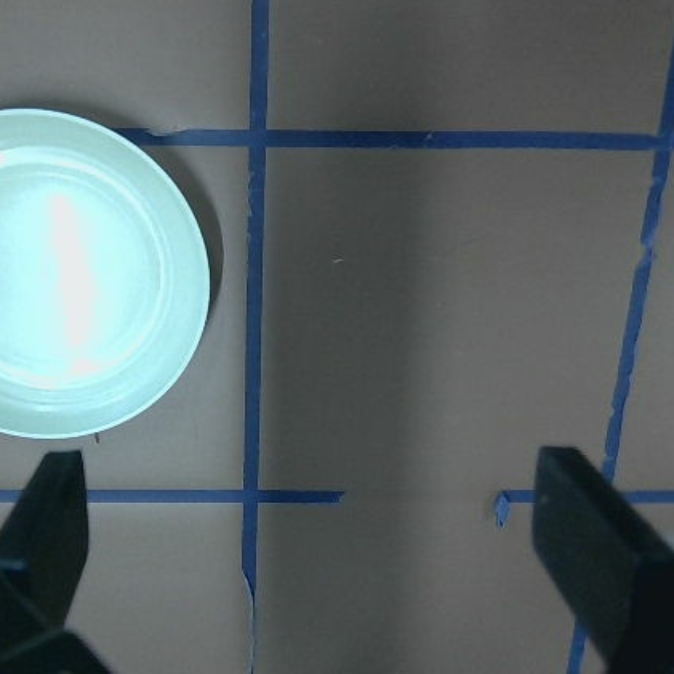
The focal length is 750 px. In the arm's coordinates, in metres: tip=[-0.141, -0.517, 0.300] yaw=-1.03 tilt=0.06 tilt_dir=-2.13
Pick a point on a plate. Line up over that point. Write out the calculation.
Plate: at (39, 269)
Spot straight below the gripper: (270, 221)
Offset right in the image: about -0.140 m
Offset up in the image: about -0.025 m
Image right, in the arm's axes = (cos(yaw), sin(yaw)) = (cos(-1.03), sin(-1.03)) = (0.515, -0.857)
Image up, in the arm's axes = (-sin(yaw), cos(yaw)) = (0.857, 0.515)
Move = offset right * image right + offset up * image up = -0.140 * (0.515, -0.857) + (-0.025) * (0.857, 0.515) = (-0.094, 0.107) m
Target = tip + move = (-0.141, -0.517) + (-0.094, 0.107) = (-0.235, -0.410) m
Distance to move = sqrt((-0.094)^2 + 0.107^2) = 0.142 m
Lined up to begin with (within 0.02 m)? 0.142 >= 0.02, so no
